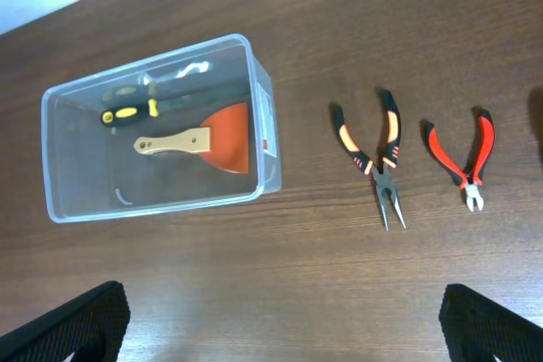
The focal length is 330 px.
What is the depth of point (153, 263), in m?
0.50
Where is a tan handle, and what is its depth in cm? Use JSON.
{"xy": [191, 141], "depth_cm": 46.2}
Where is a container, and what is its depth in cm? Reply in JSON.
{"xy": [109, 182], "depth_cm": 52.9}
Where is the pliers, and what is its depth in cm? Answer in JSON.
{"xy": [385, 186], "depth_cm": 38.7}
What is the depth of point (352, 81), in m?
0.42
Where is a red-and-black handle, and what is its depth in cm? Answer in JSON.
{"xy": [361, 159], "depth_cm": 39.2}
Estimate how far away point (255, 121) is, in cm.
34.7
